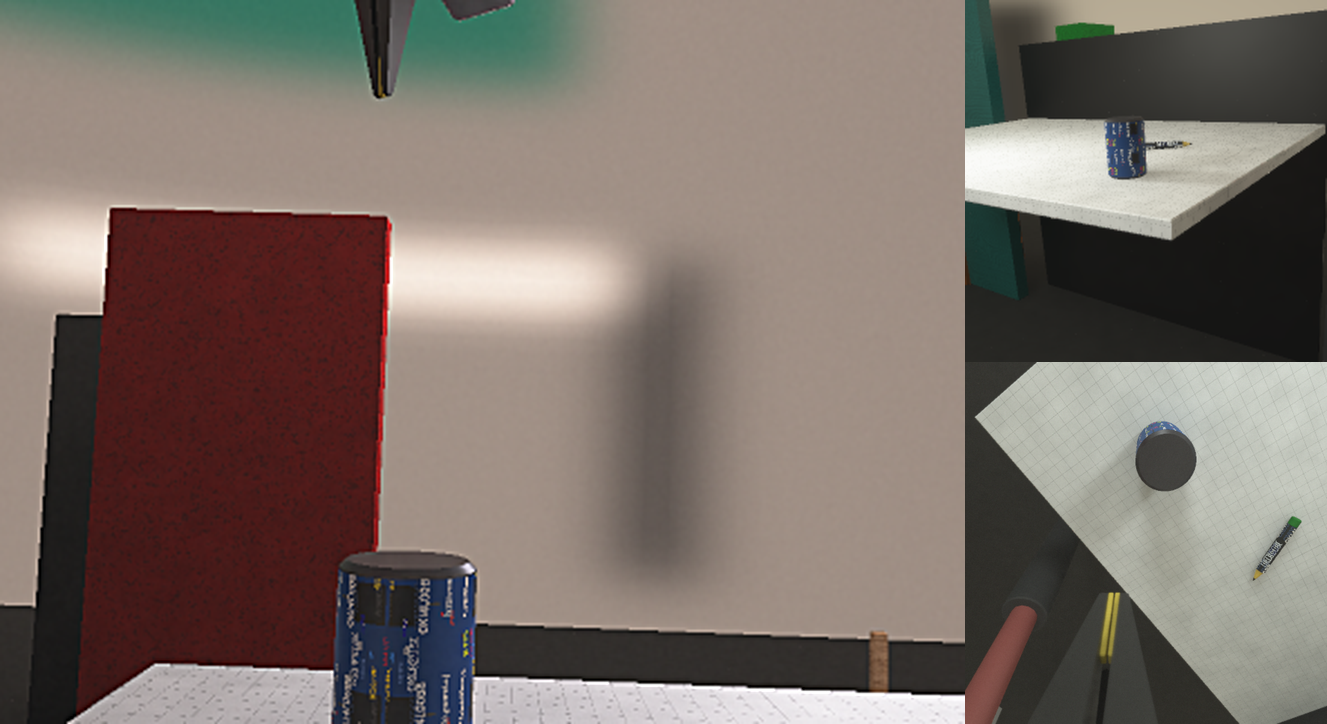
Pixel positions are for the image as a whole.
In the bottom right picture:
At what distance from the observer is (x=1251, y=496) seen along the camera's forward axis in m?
0.487

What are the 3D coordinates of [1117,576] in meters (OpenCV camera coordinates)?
(-0.056, 0.064, 0.557)

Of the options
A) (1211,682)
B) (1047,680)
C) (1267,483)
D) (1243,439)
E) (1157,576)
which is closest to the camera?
(1243,439)

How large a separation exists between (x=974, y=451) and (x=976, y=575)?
679mm

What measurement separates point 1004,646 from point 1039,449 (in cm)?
31.7

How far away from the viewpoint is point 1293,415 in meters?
0.431

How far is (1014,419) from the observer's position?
0.427m

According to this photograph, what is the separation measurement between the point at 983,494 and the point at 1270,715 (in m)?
1.426

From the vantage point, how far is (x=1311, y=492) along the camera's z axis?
0.486 meters

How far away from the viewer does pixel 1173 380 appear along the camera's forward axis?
1.336 ft

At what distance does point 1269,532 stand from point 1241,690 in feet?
1.399

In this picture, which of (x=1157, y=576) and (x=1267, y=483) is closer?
(x=1267, y=483)

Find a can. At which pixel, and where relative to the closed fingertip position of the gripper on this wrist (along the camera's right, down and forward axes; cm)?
(1164, 457), offset (3.4, -12.2, 23.7)

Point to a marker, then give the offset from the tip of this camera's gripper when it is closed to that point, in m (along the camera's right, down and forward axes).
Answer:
(1277, 546), offset (0.241, -0.014, 0.402)

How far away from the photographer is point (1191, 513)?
0.499 m

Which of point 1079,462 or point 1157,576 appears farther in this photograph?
point 1157,576

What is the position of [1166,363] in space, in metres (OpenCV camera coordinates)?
(0.028, -0.244, 0.398)

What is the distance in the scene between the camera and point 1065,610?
1.708 metres

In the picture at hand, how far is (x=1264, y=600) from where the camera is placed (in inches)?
23.16
